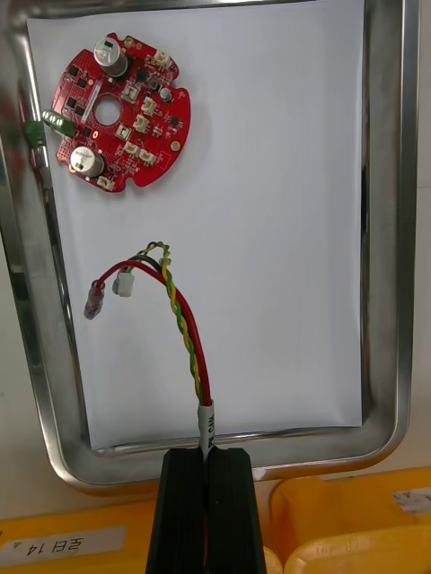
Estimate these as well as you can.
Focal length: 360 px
**If I'm looking through this camera, how far away is the point at <327, 178>? I need it in mm. Format: JSON**
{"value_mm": 243}

**What's the distance between the point at <327, 178> and the point at <169, 6>? I need it in mm. Format: JSON**
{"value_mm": 148}

**What's the camera's distance to the point at <48, 366>? I need it in mm. Format: JSON**
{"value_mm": 234}

**Ranking the point at <25, 435> and the point at <410, 174> by distance from the camera, which comes out farther? Format: JSON**
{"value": "point at <25, 435>"}

**Distance from the point at <410, 174> to the point at <385, 73>? I need it in mm. Format: JSON**
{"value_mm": 63}

**So is the point at <268, 150> further from the camera than 580 millimeters, would you say? Format: JSON**
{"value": false}

